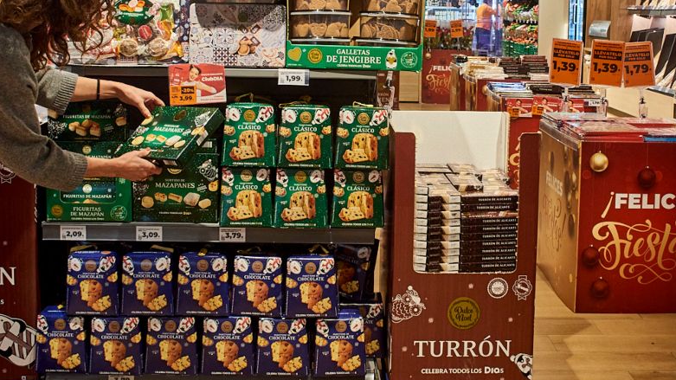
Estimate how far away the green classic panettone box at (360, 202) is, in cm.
295.9
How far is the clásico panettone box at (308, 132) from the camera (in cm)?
294.3
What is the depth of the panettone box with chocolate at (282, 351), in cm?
293.4
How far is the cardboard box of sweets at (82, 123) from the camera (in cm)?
308.2
